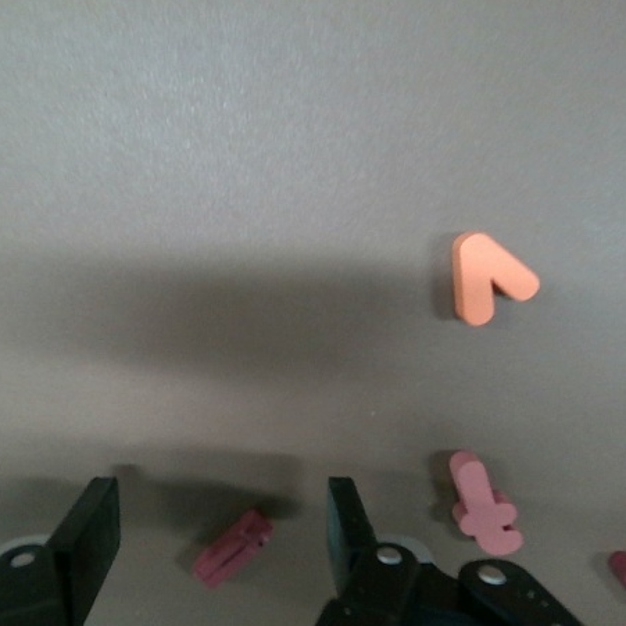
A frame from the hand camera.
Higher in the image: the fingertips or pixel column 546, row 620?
The fingertips.
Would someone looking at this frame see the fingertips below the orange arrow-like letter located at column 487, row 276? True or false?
True.
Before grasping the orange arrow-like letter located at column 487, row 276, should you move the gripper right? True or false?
True.
